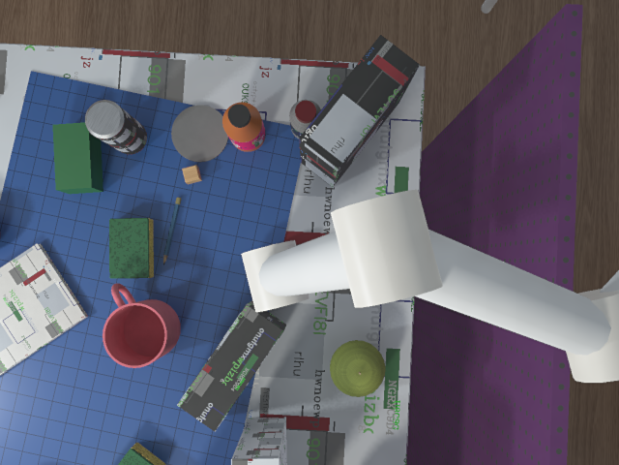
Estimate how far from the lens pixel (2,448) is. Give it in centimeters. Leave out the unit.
98.9
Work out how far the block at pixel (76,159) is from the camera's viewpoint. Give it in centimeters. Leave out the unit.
95.6
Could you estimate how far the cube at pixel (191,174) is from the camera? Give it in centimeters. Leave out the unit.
98.7
